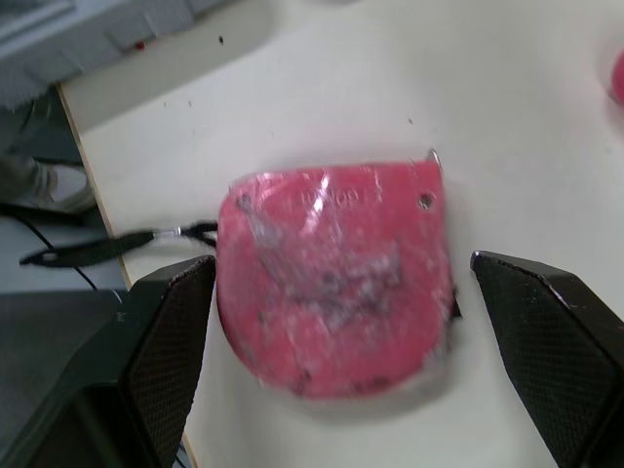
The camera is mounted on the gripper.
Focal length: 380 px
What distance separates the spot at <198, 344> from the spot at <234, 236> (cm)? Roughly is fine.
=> A straight line from the spot at <198, 344> to the spot at <234, 236> would be 3 centimeters long.
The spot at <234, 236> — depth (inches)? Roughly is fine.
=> The distance from the camera to the spot at <234, 236> is 4 inches.
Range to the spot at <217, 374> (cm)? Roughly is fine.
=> The z-distance from the camera to the spot at <217, 374> is 10 centimeters.
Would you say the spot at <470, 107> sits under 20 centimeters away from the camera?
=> Yes
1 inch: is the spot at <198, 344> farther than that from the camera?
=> Yes
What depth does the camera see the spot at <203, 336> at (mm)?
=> The distance from the camera to the spot at <203, 336> is 92 millimeters.
